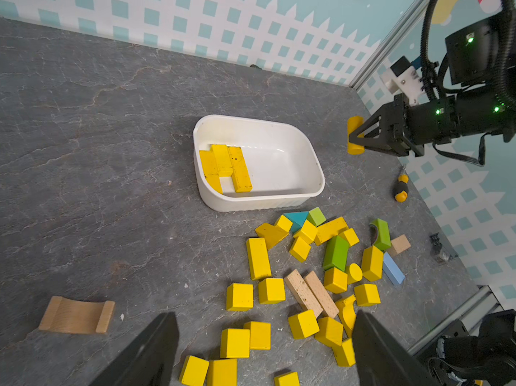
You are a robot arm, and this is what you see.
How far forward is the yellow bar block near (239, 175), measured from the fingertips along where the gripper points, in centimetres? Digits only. 34.7
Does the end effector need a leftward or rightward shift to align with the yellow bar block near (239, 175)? left
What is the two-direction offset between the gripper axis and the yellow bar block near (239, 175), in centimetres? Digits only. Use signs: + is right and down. -4.2, 8.8
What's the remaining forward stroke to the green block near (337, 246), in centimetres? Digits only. 29.7
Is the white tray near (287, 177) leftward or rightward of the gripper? right
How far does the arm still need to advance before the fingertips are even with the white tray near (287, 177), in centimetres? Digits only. 41.3
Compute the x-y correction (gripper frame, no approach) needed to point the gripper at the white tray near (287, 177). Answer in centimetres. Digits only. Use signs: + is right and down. 5.4, 11.9
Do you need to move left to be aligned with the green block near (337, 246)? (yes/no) no
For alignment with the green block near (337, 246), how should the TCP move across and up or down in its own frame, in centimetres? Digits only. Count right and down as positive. 14.1, 20.1
